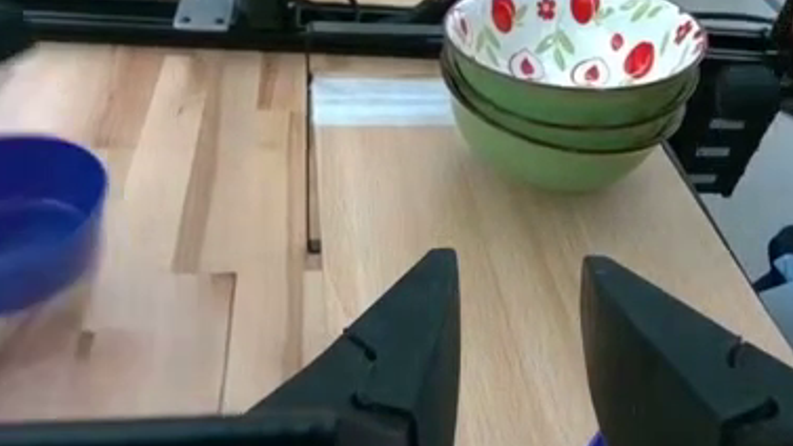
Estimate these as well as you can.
How much approach distance remains between the fingertips and the green bowl at <564, 114>, in inches?
Close to 6.7 inches.
What lateral offset do the fingertips have to make up to be aligned with the green bowl at <564, 114>, in inches?
1.1 inches right, roughly.
